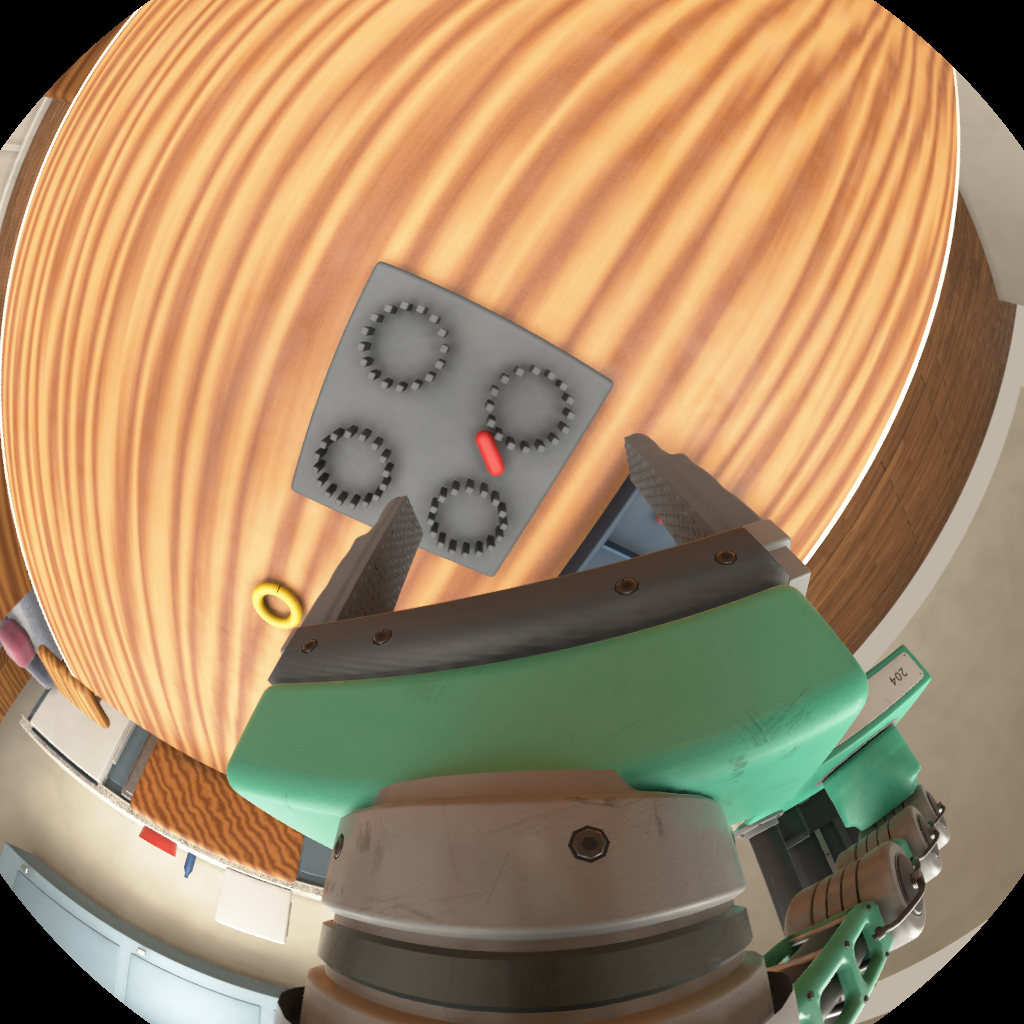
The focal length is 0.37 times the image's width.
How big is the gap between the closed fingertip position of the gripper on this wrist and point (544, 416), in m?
0.084

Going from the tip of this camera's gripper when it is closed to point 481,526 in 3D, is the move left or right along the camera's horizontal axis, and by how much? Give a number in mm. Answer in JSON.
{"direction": "left", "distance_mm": 26}

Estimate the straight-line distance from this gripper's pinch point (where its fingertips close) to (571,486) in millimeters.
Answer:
106

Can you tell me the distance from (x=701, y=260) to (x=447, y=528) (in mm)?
279

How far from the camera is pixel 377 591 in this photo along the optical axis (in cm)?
13.3

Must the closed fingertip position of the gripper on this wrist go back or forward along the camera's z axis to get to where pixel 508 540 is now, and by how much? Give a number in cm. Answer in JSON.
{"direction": "forward", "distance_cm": 10.5}

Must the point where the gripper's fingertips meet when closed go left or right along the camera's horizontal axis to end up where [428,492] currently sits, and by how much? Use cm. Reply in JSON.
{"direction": "left", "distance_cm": 6.3}

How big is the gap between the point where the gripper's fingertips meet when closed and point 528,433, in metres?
0.080

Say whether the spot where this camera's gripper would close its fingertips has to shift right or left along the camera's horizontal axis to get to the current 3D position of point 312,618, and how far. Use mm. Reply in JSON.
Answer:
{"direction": "left", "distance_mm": 67}

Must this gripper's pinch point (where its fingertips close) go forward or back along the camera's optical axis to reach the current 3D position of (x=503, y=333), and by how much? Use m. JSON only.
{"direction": "forward", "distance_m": 0.036}

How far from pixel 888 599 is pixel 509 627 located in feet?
10.463

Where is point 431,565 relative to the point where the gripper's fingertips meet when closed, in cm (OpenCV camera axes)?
(-7.0, 5.6, 11.9)

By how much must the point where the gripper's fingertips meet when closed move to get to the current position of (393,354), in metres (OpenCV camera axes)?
(-0.080, -0.089, 0.036)

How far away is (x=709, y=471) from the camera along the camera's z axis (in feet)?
0.937

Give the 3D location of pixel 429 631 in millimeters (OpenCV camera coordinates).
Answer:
(-16, 24, 71)

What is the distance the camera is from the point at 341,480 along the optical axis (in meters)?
0.257

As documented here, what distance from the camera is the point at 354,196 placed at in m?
0.173

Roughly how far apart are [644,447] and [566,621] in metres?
0.111

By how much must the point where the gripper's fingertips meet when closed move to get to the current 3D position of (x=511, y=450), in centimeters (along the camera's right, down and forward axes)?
(-0.4, -2.7, 5.6)

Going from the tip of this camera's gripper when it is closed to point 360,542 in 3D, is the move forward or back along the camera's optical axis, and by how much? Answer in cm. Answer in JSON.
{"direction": "back", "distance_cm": 3.7}
